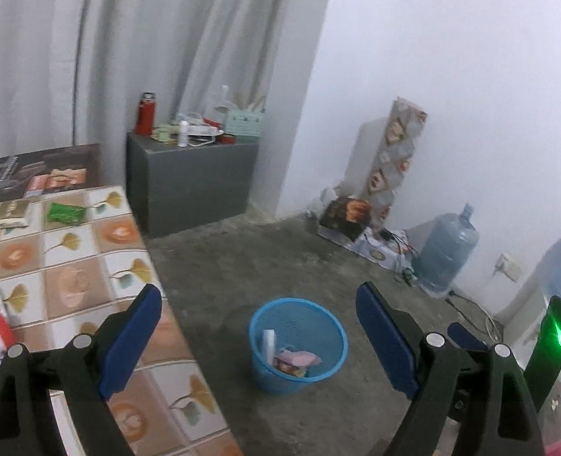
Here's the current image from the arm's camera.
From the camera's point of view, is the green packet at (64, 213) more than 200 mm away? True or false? True.
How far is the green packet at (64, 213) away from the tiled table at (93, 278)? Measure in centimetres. 16.6 cm.
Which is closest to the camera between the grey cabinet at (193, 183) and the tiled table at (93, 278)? The tiled table.
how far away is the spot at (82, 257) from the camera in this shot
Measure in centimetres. 31.8 cm.
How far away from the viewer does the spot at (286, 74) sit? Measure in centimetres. 117.6 cm.
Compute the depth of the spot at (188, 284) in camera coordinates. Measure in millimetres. 948 mm.
